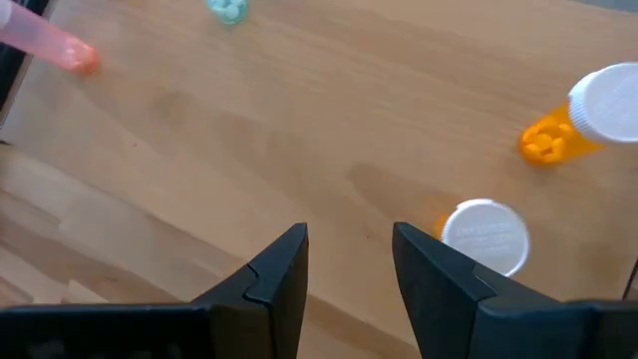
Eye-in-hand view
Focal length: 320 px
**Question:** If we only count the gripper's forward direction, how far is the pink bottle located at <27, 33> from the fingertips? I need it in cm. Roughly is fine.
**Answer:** 11 centimetres

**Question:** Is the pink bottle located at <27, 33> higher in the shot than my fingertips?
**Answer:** Yes

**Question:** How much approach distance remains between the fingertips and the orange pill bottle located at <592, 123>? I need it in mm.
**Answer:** 9 millimetres

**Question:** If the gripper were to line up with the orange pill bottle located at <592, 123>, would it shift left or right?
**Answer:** Right

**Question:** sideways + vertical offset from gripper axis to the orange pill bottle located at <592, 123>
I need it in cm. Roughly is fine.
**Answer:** Right: 8 centimetres / up: 4 centimetres

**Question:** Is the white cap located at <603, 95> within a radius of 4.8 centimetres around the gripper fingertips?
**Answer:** No

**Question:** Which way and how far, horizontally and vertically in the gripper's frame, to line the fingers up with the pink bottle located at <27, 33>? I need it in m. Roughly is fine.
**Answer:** Left: 0.19 metres / up: 0.07 metres

